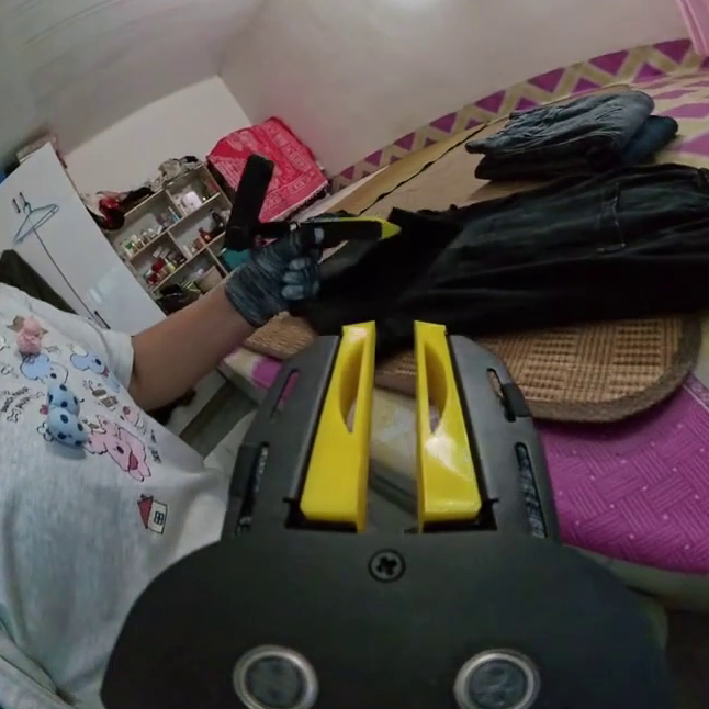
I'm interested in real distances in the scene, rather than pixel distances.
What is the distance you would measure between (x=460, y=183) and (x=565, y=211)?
49.6cm

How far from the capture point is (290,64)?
2.126m

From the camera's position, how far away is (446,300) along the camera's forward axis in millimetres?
307

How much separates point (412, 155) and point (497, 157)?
1783 millimetres

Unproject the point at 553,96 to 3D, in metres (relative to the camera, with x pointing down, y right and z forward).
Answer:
(-1.587, 1.189, 1.217)

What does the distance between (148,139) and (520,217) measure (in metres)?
3.836

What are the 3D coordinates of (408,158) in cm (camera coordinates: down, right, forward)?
(-137.6, 35.5, 188.9)

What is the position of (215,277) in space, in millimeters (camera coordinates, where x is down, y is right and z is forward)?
(-736, -1397, 2888)

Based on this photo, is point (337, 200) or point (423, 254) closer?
point (423, 254)

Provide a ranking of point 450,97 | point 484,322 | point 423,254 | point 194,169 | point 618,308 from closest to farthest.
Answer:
point 618,308, point 484,322, point 423,254, point 450,97, point 194,169

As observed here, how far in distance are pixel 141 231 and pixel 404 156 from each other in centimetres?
260.1

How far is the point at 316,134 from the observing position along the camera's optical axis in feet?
8.675

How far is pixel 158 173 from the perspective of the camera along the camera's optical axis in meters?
2.556

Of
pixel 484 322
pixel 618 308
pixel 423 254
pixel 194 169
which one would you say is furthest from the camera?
pixel 194 169

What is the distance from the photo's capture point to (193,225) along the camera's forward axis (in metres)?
2.777

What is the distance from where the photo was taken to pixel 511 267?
0.258m

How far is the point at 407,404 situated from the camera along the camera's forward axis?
0.270 metres

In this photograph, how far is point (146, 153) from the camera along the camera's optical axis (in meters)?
2.458

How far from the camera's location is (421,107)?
1.851 metres

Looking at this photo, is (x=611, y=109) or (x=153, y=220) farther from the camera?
(x=153, y=220)

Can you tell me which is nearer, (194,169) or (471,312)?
(471,312)

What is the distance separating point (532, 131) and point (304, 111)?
9.736ft

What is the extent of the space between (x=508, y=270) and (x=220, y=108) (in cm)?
413.7
